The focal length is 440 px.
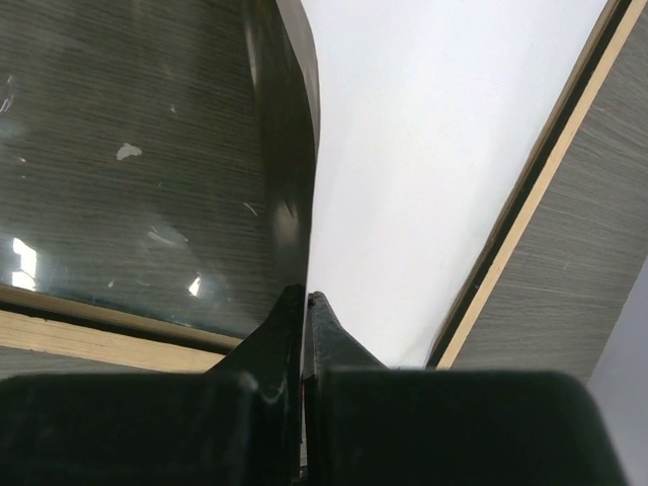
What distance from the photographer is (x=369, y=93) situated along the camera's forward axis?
9.46 inches

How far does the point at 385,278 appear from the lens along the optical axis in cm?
29.0

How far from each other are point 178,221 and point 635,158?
15.76 inches

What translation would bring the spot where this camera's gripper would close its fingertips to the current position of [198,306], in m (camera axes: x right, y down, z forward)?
(-0.060, 0.014, 0.081)

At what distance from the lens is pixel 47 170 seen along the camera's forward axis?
0.580 feet

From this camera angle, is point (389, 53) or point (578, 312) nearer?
point (389, 53)

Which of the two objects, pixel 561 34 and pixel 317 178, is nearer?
pixel 317 178

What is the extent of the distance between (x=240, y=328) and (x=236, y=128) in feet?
0.361

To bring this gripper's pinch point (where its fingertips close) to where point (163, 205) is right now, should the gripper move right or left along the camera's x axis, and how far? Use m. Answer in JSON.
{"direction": "left", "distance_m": 0.069}

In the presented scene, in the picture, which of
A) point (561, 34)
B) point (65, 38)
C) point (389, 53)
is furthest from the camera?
point (561, 34)

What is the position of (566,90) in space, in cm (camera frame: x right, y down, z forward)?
(17.3, -10.9, 31.6)

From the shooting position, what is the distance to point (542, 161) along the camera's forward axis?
0.320 metres

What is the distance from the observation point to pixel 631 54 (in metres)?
0.344

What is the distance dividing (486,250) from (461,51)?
143 millimetres

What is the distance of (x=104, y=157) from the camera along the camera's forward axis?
186 millimetres

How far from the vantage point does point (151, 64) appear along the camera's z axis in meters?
0.184

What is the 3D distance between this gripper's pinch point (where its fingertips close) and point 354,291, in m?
0.135

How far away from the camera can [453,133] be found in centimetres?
27.9

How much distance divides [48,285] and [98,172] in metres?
0.056

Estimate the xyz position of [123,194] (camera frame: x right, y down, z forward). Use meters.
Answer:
(-0.090, -0.022, 0.194)

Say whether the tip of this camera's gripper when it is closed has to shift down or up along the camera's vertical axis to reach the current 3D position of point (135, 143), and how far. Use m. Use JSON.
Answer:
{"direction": "up", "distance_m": 0.064}

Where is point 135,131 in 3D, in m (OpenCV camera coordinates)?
(-0.082, -0.049, 0.189)

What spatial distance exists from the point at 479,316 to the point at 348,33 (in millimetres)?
241

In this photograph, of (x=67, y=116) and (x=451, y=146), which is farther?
(x=451, y=146)

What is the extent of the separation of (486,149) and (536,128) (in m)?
0.050

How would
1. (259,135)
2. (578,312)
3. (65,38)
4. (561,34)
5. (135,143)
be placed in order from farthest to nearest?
(578,312)
(561,34)
(259,135)
(135,143)
(65,38)

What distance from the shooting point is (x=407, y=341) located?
321 millimetres
